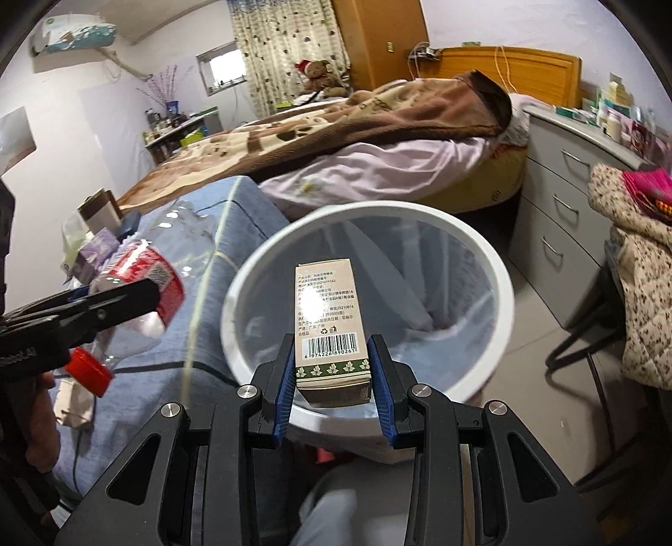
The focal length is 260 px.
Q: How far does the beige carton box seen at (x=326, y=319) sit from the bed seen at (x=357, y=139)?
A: 62.1 cm.
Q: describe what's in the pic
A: A black gripper holds a small printed carton over a lined white bin in a cluttered bedroom, with a second gripper holding a red-capped plastic bottle at the left.
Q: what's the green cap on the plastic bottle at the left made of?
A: The cap is red, not green; looks like plastic
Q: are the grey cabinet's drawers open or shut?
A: Shut
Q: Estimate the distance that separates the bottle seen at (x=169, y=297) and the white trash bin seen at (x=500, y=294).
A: 22.4 cm.
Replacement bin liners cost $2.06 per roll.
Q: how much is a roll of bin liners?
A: $2.06
